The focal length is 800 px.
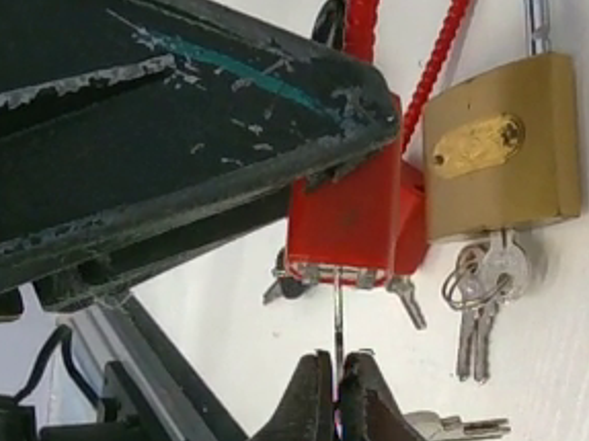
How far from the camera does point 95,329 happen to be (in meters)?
0.642

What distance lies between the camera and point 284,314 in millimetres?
366

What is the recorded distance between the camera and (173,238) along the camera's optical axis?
163 mm

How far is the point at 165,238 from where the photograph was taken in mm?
163

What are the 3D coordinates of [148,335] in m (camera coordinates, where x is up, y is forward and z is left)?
(-0.079, 0.549, 0.098)

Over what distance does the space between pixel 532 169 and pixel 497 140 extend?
0.048ft

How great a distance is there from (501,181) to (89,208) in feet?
0.431

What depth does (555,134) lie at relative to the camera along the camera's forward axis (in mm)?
208

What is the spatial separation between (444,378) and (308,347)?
0.095 metres

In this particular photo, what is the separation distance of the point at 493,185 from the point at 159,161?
123mm

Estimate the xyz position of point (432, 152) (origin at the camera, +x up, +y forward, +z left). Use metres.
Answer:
(0.021, 0.249, -0.043)

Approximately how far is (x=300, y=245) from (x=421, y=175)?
151 millimetres

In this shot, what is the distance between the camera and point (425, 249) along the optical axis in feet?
0.885

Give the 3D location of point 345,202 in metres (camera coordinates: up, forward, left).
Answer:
(0.003, 0.131, -0.009)

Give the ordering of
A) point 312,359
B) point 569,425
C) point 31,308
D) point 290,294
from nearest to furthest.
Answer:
point 312,359, point 569,425, point 290,294, point 31,308

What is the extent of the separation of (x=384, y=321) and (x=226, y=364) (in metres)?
0.154

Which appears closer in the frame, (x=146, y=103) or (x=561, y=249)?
(x=146, y=103)

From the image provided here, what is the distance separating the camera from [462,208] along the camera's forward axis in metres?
0.233

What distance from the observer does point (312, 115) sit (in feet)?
0.413

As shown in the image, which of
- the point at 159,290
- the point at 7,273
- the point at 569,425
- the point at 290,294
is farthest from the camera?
the point at 159,290

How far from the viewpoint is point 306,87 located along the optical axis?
0.415 ft

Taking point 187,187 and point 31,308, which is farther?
point 31,308

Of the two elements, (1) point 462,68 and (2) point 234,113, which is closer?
(2) point 234,113
